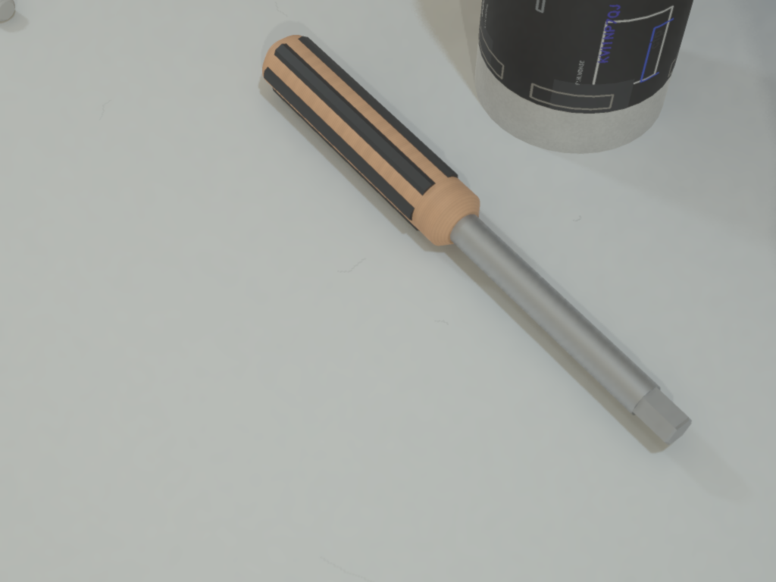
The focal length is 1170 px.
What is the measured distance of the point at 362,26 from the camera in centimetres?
33.9

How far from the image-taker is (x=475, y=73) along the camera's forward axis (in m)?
0.324

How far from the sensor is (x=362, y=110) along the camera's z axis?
29.6cm

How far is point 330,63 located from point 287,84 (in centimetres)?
1.2

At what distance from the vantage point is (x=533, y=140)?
0.310 meters

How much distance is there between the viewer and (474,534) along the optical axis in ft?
0.807

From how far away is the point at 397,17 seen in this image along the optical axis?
1.119 feet

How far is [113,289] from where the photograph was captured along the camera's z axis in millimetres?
282

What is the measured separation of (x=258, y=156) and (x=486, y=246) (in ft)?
0.232

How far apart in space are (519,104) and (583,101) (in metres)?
0.018

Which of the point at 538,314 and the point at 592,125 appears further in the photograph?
the point at 592,125

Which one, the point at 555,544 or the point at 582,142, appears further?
the point at 582,142

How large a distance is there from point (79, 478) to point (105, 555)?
19 mm

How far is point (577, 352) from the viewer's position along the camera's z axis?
0.261 m

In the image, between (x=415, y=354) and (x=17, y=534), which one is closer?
(x=17, y=534)

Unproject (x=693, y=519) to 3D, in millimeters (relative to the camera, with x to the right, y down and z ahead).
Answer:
(65, 49, 249)

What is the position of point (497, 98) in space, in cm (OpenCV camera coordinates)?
(2.9, -5.1, 31.0)

